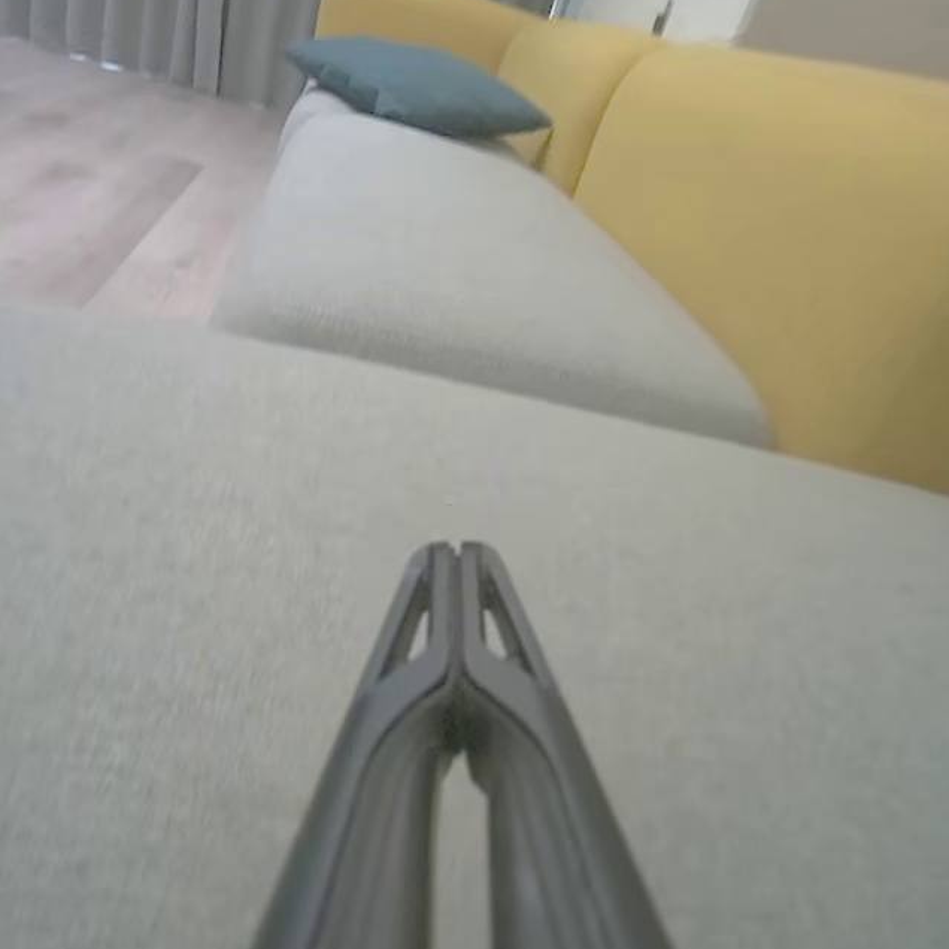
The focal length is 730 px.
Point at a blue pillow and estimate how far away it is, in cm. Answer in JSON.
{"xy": [409, 84], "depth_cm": 154.1}
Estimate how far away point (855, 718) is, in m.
0.288
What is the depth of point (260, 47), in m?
3.208
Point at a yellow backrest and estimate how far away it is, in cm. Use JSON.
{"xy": [946, 251], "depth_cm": 63.6}
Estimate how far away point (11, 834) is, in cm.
17.4
